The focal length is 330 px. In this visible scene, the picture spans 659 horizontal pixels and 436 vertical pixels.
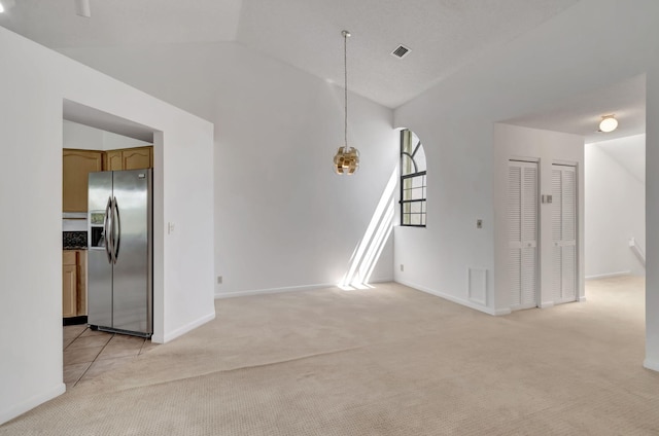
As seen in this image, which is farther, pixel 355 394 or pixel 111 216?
pixel 111 216

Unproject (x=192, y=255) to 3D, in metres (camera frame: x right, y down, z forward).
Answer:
(-1.57, 0.43, 3.79)

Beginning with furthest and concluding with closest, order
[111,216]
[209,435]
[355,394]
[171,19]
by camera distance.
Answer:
[171,19] > [111,216] > [355,394] > [209,435]

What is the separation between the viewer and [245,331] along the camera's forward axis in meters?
3.72

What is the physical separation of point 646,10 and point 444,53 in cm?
203

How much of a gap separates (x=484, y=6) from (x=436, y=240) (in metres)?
3.15

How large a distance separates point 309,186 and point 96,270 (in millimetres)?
3243

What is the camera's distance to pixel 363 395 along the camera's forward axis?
238 cm

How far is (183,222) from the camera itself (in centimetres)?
366

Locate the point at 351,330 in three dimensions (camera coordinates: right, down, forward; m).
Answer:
(0.25, 1.27, 3.76)

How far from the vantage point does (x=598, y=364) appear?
2.86m

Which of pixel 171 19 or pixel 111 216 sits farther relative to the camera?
pixel 171 19

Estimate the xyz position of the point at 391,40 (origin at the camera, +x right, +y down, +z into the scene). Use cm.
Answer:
(81, -231, 432)

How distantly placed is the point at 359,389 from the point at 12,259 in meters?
2.49

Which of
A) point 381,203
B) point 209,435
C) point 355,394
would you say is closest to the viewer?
point 209,435

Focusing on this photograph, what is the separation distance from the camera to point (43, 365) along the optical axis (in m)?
2.29

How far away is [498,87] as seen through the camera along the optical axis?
13.5 ft

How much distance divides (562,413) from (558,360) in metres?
0.95

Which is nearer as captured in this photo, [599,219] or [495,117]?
[495,117]

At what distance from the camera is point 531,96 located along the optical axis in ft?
12.2

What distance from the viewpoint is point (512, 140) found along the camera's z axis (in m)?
4.36

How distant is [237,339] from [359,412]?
175 cm

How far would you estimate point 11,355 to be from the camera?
2111mm
